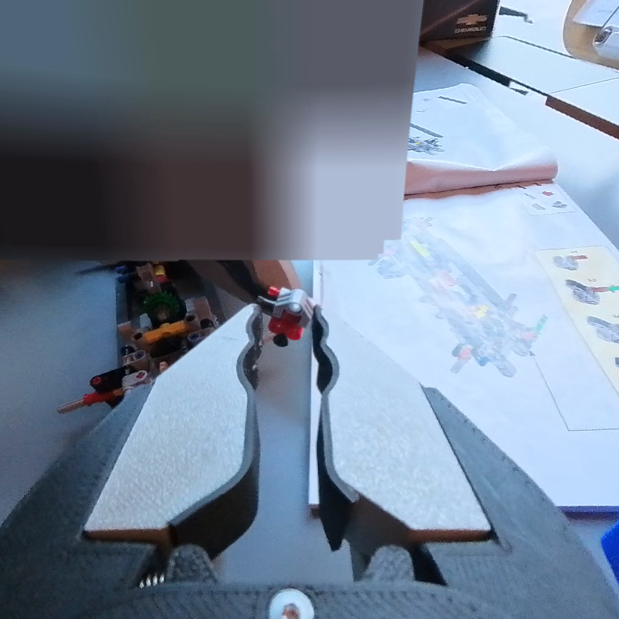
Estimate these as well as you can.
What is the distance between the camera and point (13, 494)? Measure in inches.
Around 7.2 in.

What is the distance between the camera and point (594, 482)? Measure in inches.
Around 6.3 in.

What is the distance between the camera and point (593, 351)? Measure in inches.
Around 8.2 in.

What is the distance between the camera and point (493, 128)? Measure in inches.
Around 15.9 in.

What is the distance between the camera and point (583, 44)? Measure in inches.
Around 14.9 in.

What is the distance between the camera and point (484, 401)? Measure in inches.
Around 7.7 in.

